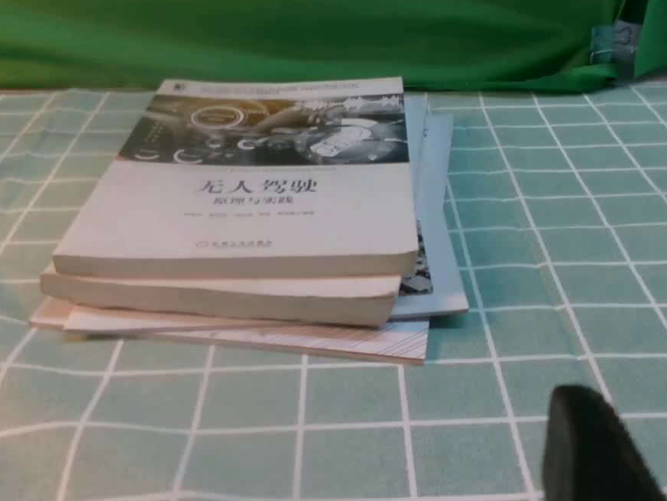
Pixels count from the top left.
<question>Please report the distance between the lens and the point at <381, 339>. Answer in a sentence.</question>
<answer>Its depth is about 34.0 cm.</answer>
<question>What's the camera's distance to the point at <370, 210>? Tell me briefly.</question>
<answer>36.5 cm from the camera.</answer>
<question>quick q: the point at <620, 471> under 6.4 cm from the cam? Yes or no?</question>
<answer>no</answer>
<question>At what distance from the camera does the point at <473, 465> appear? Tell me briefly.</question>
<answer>Depth: 27.6 cm.</answer>
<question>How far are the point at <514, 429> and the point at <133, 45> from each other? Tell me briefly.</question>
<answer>Around 50.4 cm.</answer>
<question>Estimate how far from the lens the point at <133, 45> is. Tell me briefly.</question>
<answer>About 63.9 cm.</answer>
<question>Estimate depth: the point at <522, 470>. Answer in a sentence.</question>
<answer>I'd estimate 27.1 cm.</answer>
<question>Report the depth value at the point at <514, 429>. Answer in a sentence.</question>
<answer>I'd say 28.9 cm.</answer>
